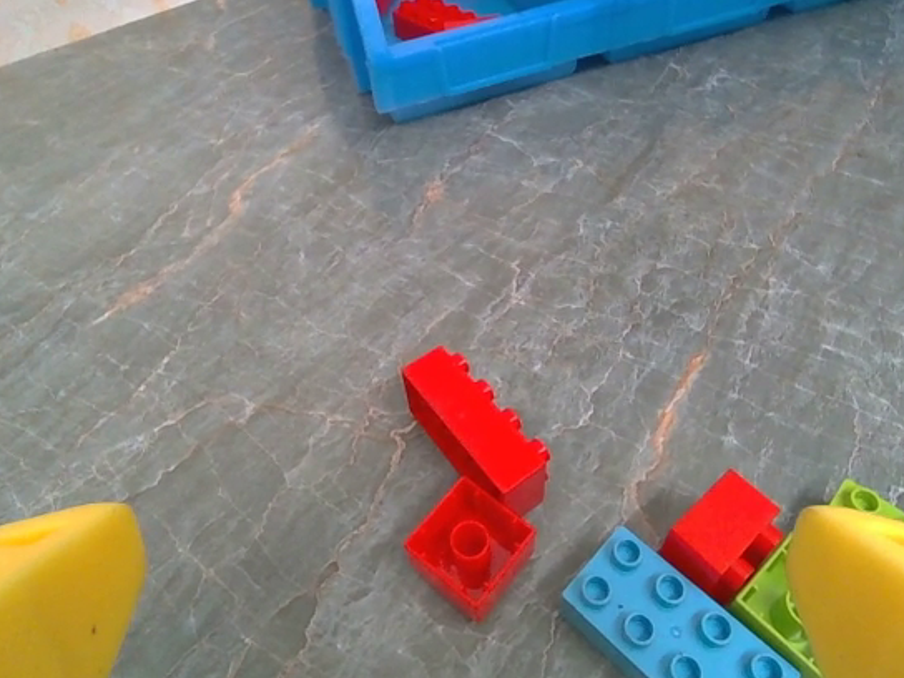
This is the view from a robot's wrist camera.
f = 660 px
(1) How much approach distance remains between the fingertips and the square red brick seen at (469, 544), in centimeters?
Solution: Still 9.0 cm.
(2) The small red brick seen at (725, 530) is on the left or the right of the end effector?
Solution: I'm going with right.
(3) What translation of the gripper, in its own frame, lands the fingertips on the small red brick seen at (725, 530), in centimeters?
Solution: In the end effector's own frame, reaching the small red brick seen at (725, 530) takes a move of 8.2 cm to the right, 8.3 cm down and 8.2 cm forward.
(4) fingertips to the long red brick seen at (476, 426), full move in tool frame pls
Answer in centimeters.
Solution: In the end effector's own frame, reaching the long red brick seen at (476, 426) takes a move of 0.4 cm to the right, 7.1 cm down and 12.0 cm forward.
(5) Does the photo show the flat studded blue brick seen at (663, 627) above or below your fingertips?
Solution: In the photo, the flat studded blue brick seen at (663, 627) is below the fingertips.
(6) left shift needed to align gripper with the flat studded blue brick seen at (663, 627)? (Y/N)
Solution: N
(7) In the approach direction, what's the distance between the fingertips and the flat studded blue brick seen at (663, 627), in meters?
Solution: 0.064 m or so.
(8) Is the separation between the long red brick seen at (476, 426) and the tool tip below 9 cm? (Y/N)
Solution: N
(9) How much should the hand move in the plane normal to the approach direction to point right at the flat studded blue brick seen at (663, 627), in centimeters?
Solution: Move the gripper 6.1 cm to the right and 10.4 cm down.
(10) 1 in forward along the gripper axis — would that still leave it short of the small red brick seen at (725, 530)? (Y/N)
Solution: Y
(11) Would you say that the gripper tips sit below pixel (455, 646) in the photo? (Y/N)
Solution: N.
